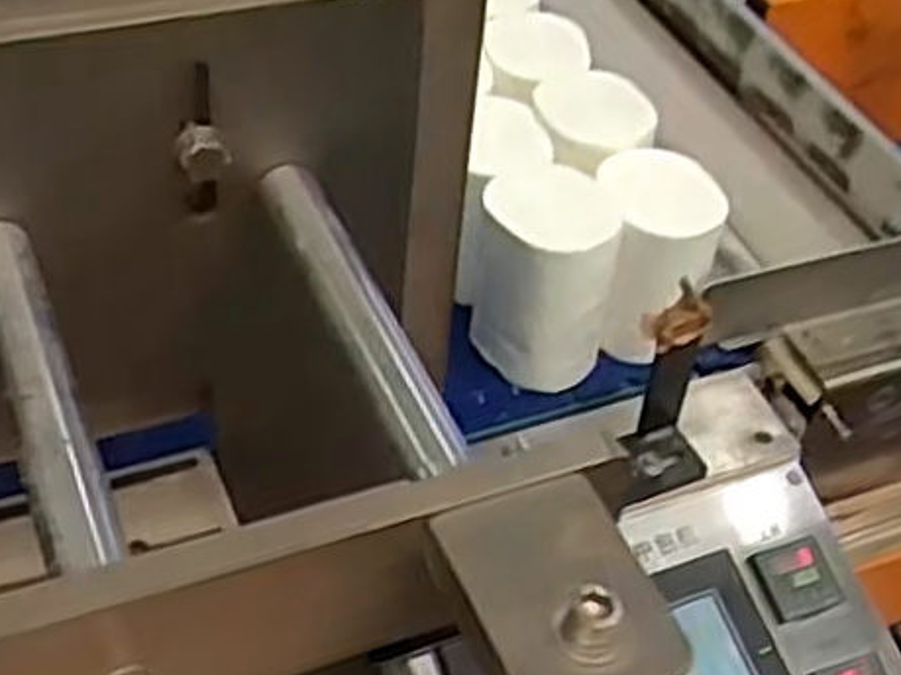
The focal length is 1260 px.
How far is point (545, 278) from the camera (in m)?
0.806
